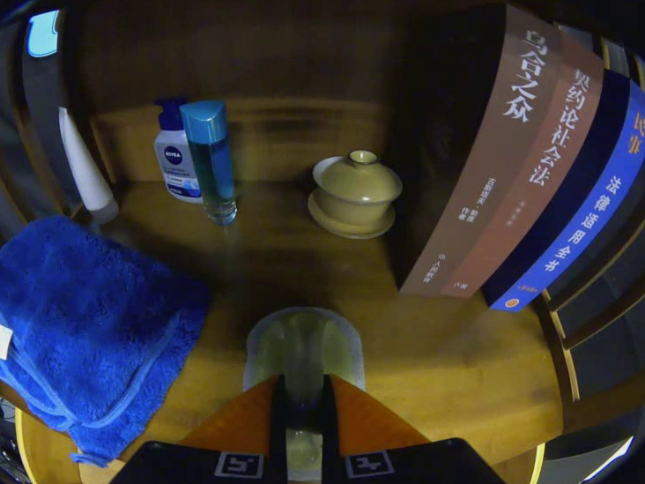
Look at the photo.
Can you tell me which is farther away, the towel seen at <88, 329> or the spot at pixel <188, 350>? The spot at pixel <188, 350>
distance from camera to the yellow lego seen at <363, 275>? Can't see any yellow lego
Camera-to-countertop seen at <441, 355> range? 195 mm
